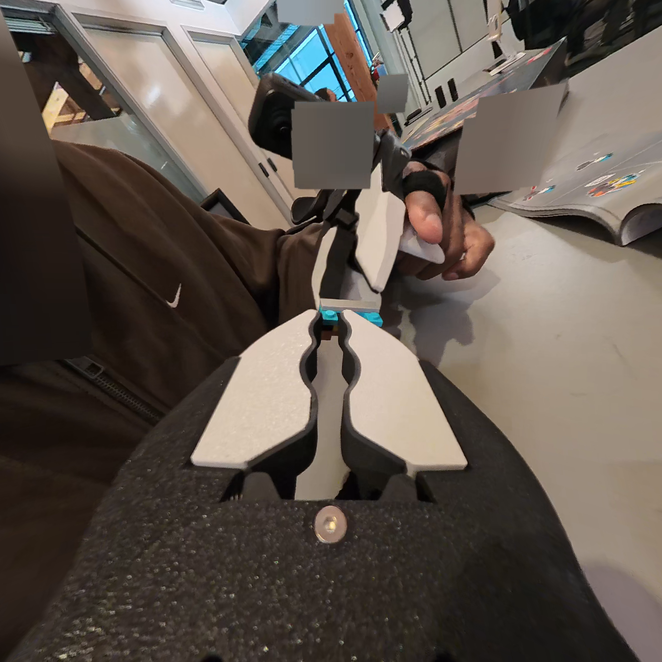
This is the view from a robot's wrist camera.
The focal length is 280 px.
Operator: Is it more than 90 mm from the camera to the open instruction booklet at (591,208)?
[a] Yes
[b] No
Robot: a
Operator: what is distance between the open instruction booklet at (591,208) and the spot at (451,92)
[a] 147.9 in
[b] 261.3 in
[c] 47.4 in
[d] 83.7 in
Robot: d
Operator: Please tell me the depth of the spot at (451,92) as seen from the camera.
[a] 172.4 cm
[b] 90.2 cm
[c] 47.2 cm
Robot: a
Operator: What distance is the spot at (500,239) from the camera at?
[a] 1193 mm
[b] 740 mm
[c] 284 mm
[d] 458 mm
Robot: c
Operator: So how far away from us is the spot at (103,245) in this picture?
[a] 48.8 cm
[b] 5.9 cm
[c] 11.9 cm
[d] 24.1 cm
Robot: d
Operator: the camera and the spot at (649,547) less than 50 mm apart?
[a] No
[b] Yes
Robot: a
